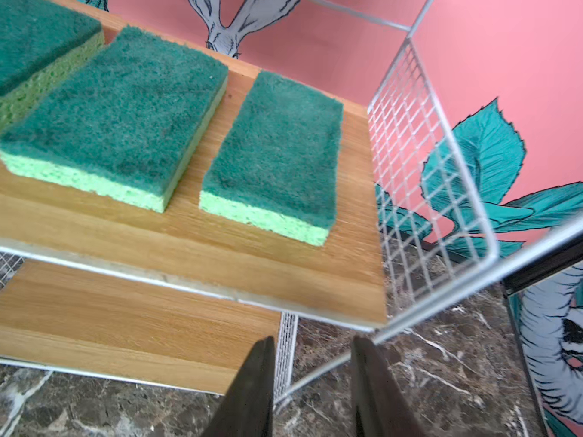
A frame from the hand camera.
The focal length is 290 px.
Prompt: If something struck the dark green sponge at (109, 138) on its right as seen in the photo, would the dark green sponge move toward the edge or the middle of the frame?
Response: the edge

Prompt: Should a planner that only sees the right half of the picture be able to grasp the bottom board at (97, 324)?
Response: no

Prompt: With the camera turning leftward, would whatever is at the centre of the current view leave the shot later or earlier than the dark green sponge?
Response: earlier

